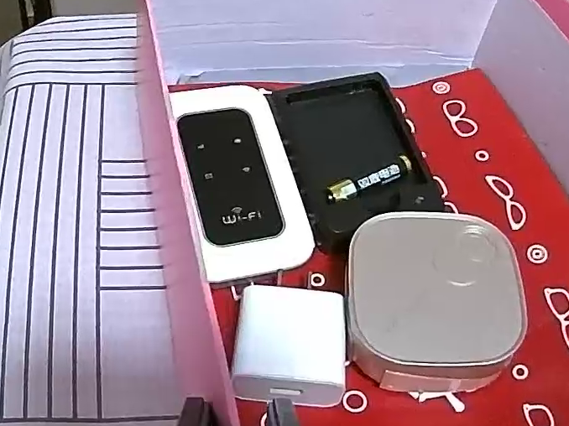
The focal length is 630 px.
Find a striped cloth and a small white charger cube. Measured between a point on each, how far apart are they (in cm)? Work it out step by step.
Striped cloth: at (70, 352), depth ≈ 25.7 cm
Small white charger cube: at (289, 329), depth ≈ 23.9 cm
Difference in the image plane ≈ 9.1 cm
Depth difference = 25.7 - 23.9 = 1.8 cm
Straight-line distance = sqrt(difference in the image plane^2 + depth difference^2) = sqrt(9.1^2 + 1.8^2) = 9.3 cm
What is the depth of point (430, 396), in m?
0.24
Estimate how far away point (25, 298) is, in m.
0.27
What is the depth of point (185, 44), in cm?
31.0
